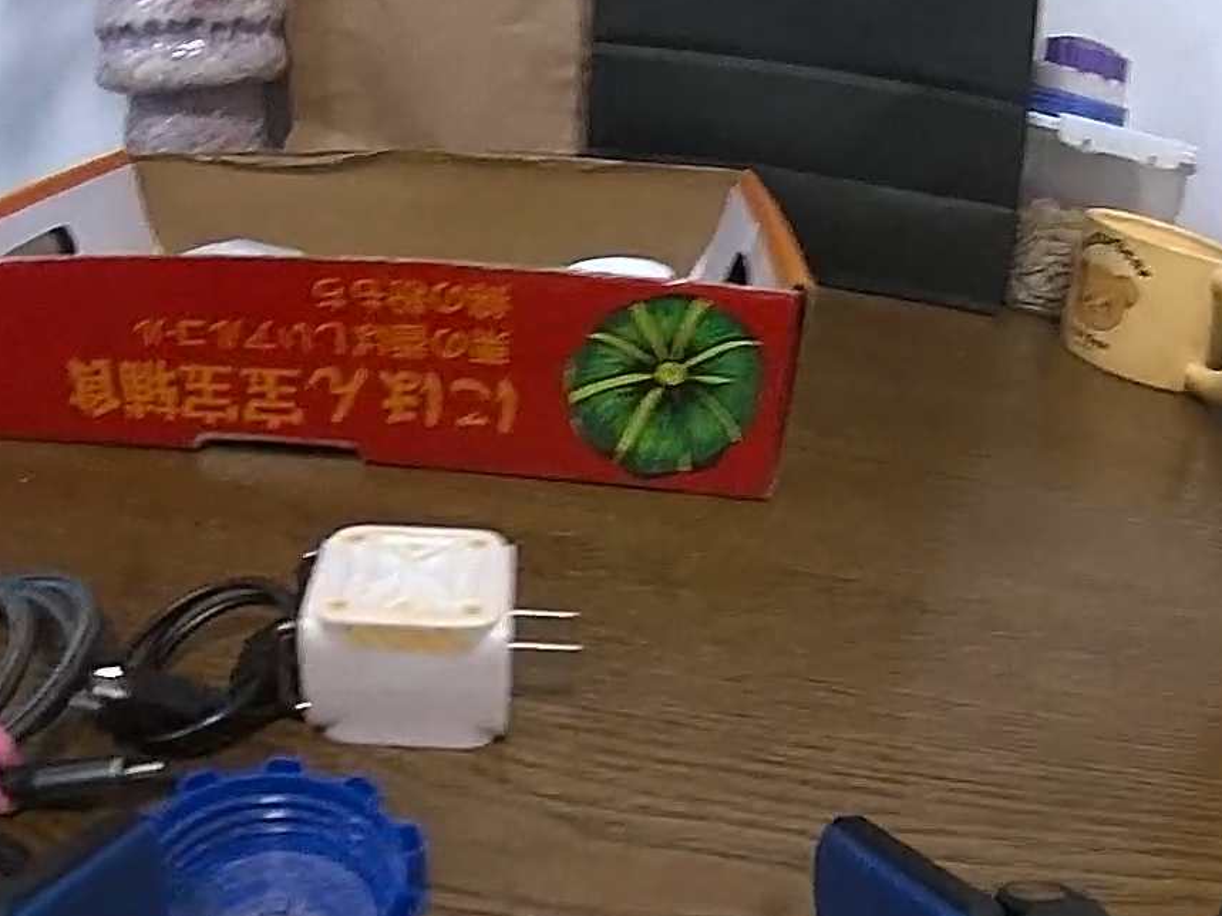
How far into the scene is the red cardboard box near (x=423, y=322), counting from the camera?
Roughly 12.4 inches.
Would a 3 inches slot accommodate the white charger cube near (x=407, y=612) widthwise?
Yes.
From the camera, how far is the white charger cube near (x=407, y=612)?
Roughly 8.5 inches.
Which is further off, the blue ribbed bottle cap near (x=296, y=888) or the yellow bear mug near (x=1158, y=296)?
The yellow bear mug.
